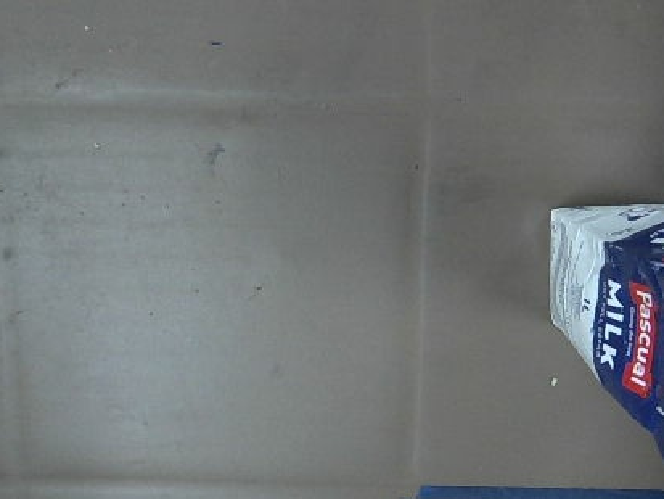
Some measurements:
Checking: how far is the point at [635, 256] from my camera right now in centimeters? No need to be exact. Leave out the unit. 29
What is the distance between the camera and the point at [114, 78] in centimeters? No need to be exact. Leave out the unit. 44
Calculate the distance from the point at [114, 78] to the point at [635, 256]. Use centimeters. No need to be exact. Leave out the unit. 30
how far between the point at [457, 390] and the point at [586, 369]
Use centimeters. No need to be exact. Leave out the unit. 8
